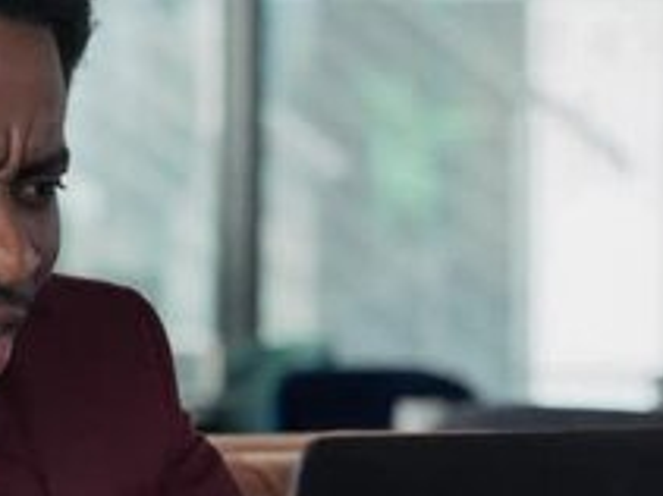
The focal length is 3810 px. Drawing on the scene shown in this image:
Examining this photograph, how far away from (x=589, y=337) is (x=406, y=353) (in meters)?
0.57

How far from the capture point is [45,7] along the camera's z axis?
236 centimetres

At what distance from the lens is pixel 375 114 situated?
10280 mm

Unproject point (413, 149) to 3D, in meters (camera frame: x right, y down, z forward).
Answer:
(0.22, -0.27, 10.32)

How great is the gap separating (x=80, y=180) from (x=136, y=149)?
0.61 feet

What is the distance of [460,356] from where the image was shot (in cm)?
1042

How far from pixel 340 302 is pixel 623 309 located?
34.3 inches

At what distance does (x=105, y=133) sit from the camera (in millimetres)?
9880

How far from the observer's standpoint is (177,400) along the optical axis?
2.65m

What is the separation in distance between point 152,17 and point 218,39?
186 mm

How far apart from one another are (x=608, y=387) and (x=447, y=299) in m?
0.54

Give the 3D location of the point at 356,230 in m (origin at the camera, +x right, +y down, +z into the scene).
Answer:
(0.07, -0.05, 10.30)

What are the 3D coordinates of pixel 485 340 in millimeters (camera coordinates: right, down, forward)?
(419, 253, 10447)

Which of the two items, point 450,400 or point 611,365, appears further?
point 611,365

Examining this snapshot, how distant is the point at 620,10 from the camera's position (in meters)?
10.5

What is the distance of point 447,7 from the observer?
33.9ft

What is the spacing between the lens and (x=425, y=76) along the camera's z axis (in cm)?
1032

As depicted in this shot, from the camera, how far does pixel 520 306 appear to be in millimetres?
10462

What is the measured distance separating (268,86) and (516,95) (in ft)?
2.31
